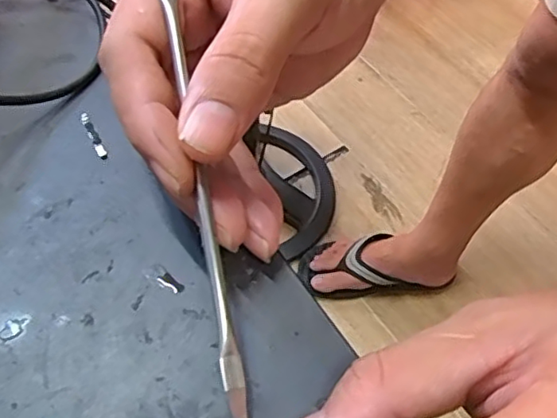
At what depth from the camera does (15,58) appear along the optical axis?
0.26 metres

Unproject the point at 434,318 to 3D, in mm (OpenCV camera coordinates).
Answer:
(259, 181, 1030)

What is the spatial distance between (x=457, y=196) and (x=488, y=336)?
76.3cm

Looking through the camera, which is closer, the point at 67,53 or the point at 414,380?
the point at 414,380

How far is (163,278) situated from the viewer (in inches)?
8.01

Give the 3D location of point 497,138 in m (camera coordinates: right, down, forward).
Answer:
(0.289, -0.093, 0.814)

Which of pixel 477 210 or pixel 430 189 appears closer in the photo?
pixel 477 210

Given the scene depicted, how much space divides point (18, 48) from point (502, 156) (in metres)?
0.69

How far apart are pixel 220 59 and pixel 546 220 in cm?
109.1

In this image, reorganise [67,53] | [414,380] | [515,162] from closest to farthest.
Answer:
1. [414,380]
2. [67,53]
3. [515,162]

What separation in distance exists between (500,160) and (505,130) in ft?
0.14

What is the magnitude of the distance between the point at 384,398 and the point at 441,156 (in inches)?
42.93

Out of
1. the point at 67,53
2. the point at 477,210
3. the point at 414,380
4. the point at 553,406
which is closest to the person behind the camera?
the point at 553,406

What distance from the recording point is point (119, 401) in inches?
7.11

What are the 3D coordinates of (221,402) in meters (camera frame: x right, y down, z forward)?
(-0.017, 0.058, 0.182)

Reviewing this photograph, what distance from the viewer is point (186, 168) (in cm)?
17.7

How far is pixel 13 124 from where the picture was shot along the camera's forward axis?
23.5 cm

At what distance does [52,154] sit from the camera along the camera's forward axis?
22.7 centimetres

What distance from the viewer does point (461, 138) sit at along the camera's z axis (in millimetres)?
864

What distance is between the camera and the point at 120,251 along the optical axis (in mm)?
208

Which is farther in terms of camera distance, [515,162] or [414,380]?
[515,162]

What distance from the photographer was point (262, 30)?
0.18 meters

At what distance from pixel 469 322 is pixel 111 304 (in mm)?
111
